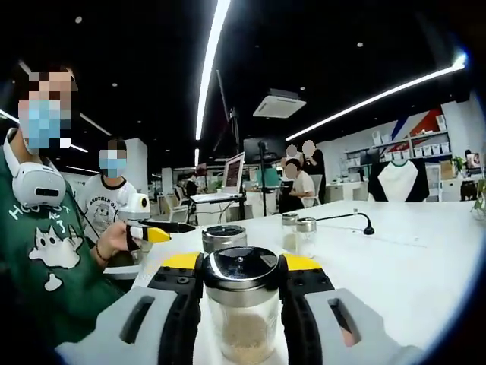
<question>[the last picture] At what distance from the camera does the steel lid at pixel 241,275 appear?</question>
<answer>approx. 0.08 m</answer>
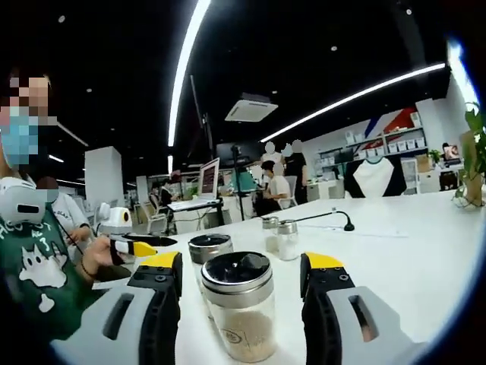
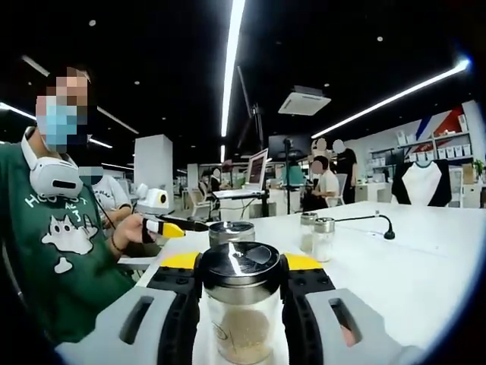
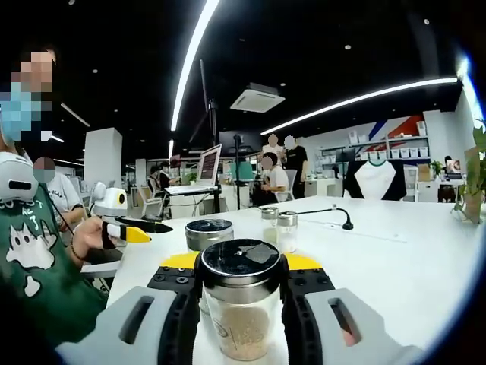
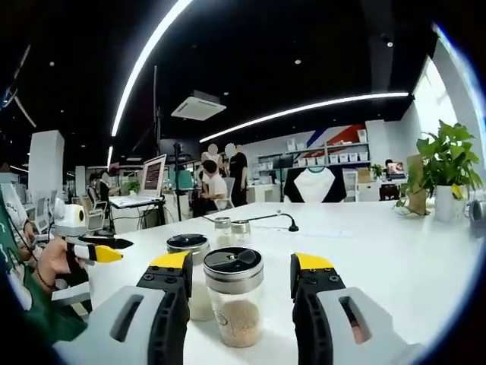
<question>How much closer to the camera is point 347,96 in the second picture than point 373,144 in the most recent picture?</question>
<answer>0.55 m</answer>
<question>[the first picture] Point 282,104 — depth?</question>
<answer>approx. 2.88 m</answer>
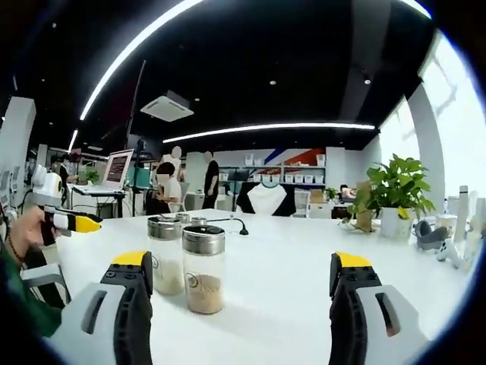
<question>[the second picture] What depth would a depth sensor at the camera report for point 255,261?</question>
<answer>approx. 0.11 m</answer>
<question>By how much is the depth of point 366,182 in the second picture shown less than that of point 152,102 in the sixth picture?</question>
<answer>1.63 m</answer>
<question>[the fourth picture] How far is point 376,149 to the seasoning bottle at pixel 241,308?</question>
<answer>approx. 5.22 m</answer>
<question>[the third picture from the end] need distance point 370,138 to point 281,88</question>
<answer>approx. 3.20 m</answer>
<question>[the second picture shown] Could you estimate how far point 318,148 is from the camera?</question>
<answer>approx. 5.11 m</answer>
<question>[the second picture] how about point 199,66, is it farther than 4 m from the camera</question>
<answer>no</answer>
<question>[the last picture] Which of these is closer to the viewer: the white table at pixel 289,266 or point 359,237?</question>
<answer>the white table at pixel 289,266</answer>
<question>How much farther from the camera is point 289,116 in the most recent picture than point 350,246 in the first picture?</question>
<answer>3.20 m</answer>
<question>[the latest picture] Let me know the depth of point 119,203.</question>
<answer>approx. 0.80 m</answer>
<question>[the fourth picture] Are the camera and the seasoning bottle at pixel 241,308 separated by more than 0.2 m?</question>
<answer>no</answer>
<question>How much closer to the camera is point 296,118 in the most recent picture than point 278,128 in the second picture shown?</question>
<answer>0.91 m</answer>
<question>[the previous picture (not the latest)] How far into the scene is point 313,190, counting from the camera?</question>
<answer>approx. 1.08 m</answer>
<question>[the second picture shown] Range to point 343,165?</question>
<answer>approx. 3.23 m</answer>
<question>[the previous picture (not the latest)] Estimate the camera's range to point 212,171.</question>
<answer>approx. 2.37 m</answer>
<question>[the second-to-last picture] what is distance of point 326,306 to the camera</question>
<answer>approx. 0.04 m</answer>
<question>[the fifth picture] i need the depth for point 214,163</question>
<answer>approx. 2.37 m</answer>
